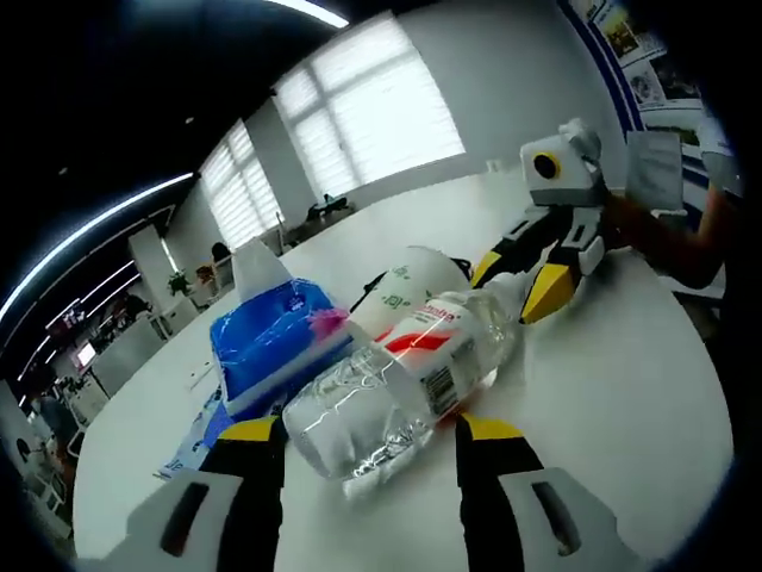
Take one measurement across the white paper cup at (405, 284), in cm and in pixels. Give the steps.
Physical size: about 8.6 cm
Edges: (352, 313), (451, 260)
Size in the image = sqrt((451 - 352)^2 + (313 - 260)^2) = 112 px
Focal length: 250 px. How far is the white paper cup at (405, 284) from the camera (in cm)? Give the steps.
Depth = focal length * physical size / size in the image = 250 * 8.6 / 112 = 19.2 cm
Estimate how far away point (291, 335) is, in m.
0.185
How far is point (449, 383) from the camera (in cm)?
11.7
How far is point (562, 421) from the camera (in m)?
0.100
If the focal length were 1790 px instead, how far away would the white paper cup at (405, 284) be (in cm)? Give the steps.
Depth = focal length * physical size / size in the image = 1790 * 8.6 / 112 = 137.4 cm
